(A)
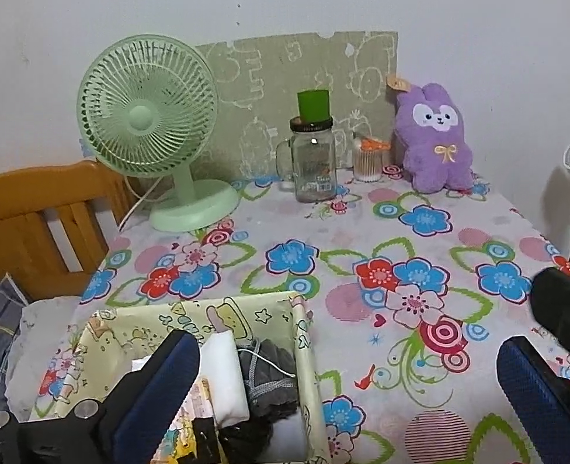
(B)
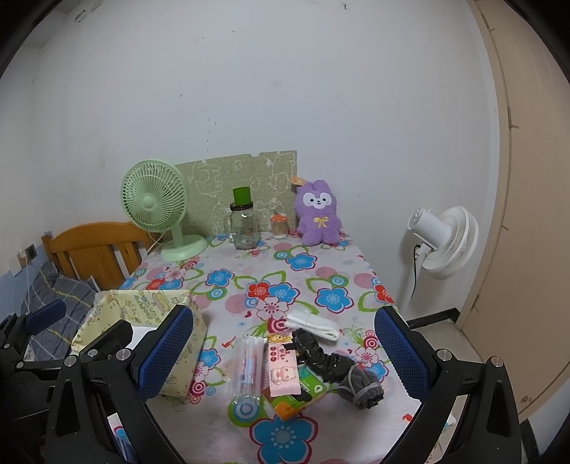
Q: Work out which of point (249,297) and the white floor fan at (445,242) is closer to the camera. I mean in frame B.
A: point (249,297)
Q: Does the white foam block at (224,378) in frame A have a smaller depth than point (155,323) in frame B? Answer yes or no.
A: yes
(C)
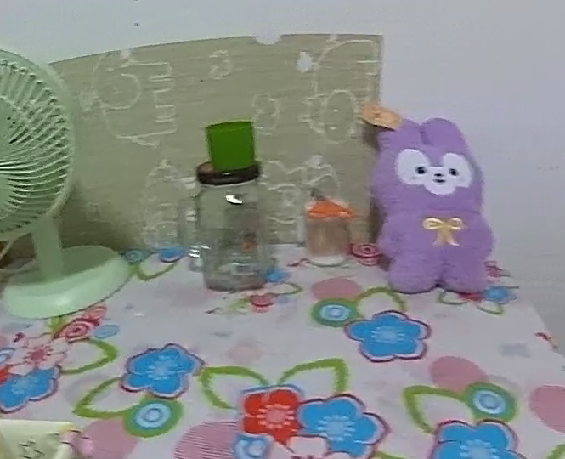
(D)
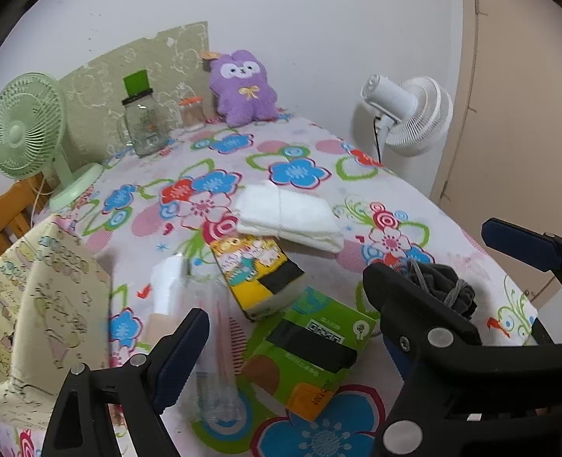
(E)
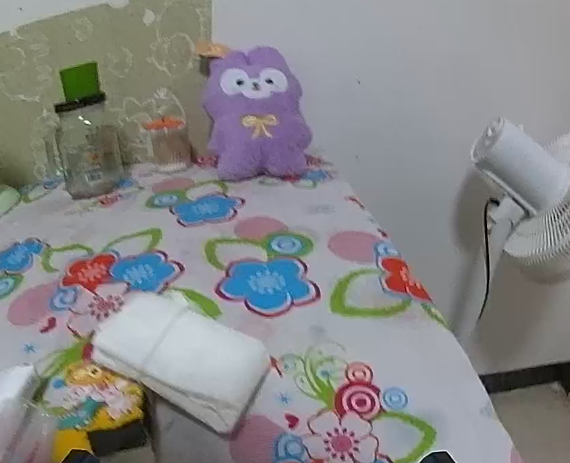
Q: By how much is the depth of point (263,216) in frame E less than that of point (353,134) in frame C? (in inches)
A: 8.9 inches
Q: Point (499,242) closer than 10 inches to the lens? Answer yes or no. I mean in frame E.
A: no
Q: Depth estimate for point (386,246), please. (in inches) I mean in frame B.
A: 33.4 inches
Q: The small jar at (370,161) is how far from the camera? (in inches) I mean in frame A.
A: 25.5 inches
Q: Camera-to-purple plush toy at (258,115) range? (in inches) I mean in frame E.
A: 21.5 inches
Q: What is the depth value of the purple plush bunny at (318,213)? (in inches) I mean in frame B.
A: 25.8 inches
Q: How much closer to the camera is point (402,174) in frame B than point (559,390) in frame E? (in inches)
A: 15.3 inches
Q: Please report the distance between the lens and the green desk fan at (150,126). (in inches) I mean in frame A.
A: 17.9 inches
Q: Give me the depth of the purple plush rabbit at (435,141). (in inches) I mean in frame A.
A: 22.9 inches
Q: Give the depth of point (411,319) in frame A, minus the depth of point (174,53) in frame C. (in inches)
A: -10.7 inches
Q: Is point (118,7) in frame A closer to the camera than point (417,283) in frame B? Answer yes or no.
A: yes
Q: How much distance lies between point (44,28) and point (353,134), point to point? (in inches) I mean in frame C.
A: 17.0 inches
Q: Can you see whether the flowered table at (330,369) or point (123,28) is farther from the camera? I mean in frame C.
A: point (123,28)
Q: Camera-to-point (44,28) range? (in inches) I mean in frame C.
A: 24.4 inches
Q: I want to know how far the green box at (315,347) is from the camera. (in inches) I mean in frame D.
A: 4.8 inches
